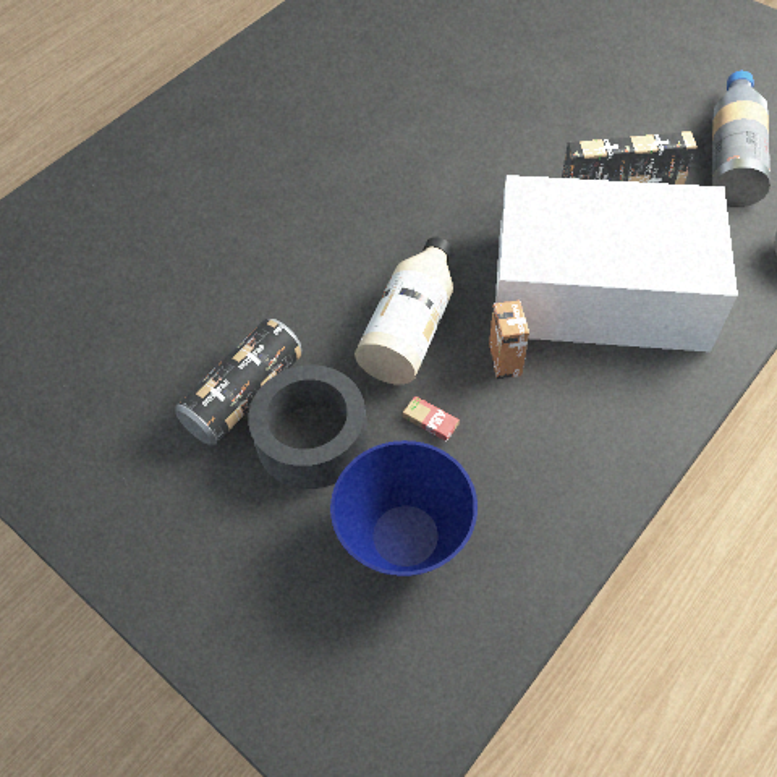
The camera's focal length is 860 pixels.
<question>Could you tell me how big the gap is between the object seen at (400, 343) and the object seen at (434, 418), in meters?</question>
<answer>0.015</answer>
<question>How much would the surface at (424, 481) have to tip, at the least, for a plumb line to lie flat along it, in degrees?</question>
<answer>26</answer>
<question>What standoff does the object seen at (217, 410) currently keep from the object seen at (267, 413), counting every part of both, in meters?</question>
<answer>0.007</answer>
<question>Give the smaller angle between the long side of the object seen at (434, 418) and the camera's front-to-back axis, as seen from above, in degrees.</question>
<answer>53</answer>
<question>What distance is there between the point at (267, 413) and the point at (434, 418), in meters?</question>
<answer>0.161</answer>
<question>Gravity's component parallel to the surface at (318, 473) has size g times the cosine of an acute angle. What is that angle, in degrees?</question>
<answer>0</answer>
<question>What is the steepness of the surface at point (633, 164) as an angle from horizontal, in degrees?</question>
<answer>90</answer>
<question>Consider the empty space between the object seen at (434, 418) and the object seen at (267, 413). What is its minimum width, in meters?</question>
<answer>0.036</answer>
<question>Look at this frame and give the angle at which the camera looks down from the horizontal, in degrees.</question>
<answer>57</answer>
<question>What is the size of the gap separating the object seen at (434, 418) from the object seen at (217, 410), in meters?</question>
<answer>0.121</answer>
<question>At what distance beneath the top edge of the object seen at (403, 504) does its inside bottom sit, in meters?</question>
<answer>0.066</answer>
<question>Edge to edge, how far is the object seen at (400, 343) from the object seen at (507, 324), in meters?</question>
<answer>0.053</answer>
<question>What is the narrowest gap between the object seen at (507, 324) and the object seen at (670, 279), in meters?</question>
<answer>0.009</answer>
